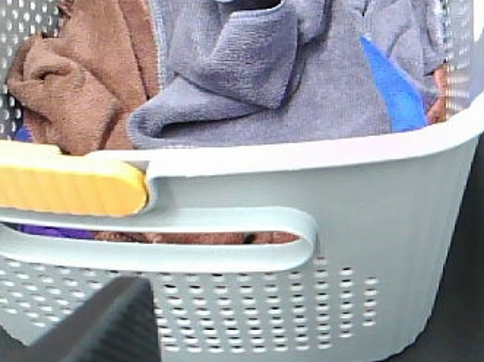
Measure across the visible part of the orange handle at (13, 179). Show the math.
True size ~ 2.2 cm
Opposite edges: (10, 207), (19, 142)
Size in the image = sqrt((19 - 10)**2 + (207 - 142)**2) = 66 px
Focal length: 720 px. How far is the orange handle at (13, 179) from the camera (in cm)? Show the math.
Depth = focal length * true size / size in the image = 720 * 2.2 / 66 = 24.0 cm
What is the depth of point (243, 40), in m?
0.36
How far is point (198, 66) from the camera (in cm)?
38.5
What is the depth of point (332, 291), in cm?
30.0
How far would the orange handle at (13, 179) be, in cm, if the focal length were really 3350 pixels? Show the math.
Depth = focal length * true size / size in the image = 3350 * 2.2 / 66 = 111.7 cm
